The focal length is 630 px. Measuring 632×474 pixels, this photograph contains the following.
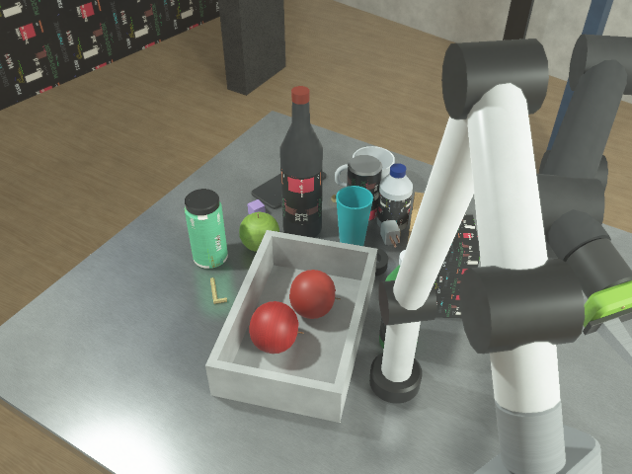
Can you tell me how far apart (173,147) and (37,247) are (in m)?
0.765

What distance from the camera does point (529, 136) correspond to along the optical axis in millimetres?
470

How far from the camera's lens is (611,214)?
99.70 inches

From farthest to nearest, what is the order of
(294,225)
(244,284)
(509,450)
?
(294,225)
(244,284)
(509,450)

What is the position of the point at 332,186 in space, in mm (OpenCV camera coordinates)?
(35, -108, 1341)

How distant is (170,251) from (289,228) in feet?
0.748

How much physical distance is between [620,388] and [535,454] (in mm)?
625

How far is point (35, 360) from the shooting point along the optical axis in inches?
39.72

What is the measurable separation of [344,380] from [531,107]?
520 millimetres

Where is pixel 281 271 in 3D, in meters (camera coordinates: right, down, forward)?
(-0.062, 0.062, 1.152)

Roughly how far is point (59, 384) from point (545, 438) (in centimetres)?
77.7

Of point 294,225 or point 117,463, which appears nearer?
point 117,463

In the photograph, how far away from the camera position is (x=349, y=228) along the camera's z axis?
115.1cm

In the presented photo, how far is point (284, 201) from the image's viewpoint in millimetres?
1174

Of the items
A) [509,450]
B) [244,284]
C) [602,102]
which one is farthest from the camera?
[244,284]

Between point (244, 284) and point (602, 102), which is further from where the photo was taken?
point (244, 284)

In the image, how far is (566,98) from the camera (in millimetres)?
2448

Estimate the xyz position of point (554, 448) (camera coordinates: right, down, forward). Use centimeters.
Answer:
(16.7, 14.9, 44.1)

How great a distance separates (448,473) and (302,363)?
0.898 ft

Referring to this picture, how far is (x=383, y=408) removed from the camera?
946 millimetres

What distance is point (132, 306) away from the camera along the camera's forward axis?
1.092m

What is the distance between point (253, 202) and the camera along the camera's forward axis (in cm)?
126.0
